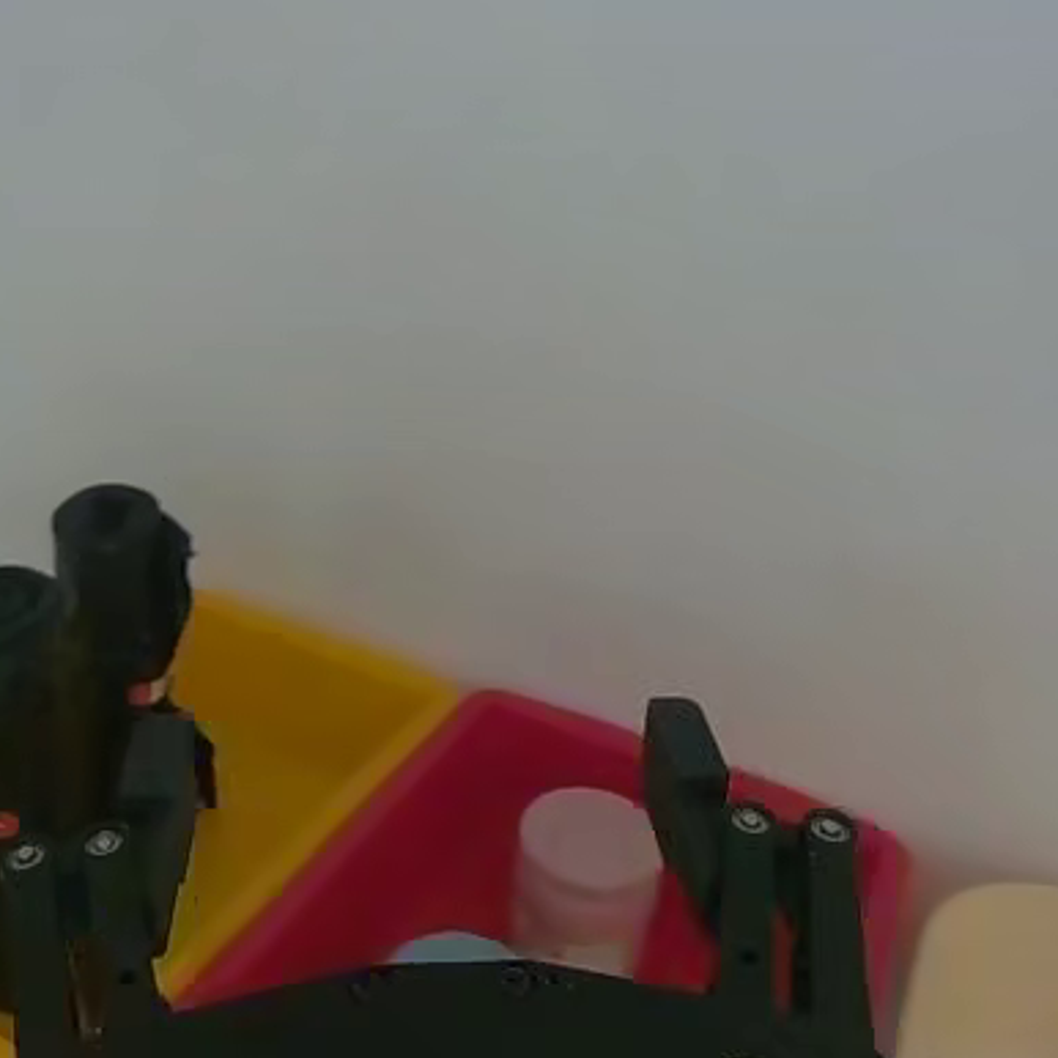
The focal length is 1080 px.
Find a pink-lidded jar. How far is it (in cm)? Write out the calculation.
Position in the image: (585, 859)
Opposite edges: (518, 867), (656, 890)
Apparent span = √((656 − 518)² + (890 − 867)²) = 140 px
Actual span ≈ 4.6 cm
Distance = focal length × actual span ÷ apparent span = 1080 × 4.6 ÷ 140 = 35.5 cm
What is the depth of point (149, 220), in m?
0.502
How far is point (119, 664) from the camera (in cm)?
40.7
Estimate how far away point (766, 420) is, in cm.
38.5
